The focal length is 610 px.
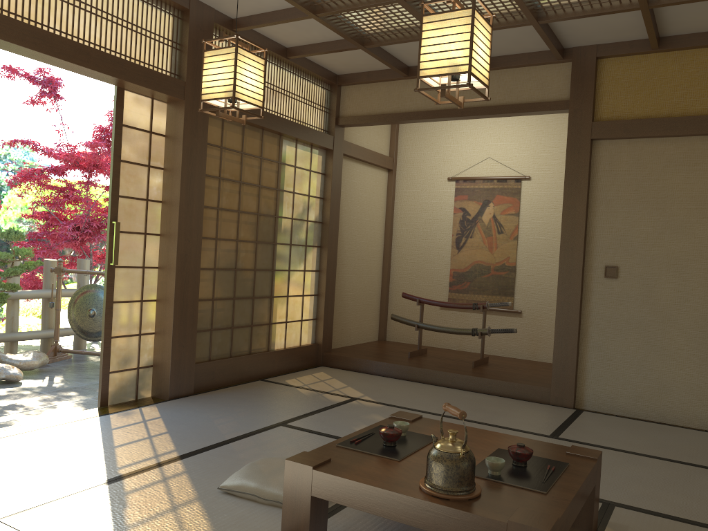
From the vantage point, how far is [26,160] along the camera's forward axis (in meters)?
9.74

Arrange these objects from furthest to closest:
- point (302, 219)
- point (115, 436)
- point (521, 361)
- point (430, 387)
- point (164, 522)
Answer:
point (521, 361)
point (302, 219)
point (430, 387)
point (115, 436)
point (164, 522)

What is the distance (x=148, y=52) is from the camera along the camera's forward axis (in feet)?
14.2

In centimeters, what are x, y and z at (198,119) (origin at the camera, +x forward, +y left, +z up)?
(465, 118, 111)

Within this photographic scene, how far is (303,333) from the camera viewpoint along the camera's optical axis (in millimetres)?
6175

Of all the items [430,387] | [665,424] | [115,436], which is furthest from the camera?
[430,387]

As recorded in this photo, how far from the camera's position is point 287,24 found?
497 cm

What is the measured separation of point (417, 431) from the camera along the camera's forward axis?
288 cm

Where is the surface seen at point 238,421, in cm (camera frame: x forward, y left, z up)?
(409, 77, -104)

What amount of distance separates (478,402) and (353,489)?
3069mm

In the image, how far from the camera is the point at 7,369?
5.19 m

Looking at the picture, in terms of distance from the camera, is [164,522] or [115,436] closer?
[164,522]

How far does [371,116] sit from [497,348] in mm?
2899

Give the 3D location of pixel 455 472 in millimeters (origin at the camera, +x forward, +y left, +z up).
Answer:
(2091, -345, -706)

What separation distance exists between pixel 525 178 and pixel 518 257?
87 cm

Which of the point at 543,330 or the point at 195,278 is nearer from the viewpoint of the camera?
the point at 195,278

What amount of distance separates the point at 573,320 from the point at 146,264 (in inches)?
135

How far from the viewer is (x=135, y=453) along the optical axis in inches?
132

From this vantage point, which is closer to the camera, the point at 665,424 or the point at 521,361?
the point at 665,424

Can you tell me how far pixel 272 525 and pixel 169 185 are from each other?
9.29ft

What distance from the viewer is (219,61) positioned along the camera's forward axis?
2939mm

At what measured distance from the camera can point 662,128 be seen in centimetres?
475

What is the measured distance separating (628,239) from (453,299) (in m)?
2.48
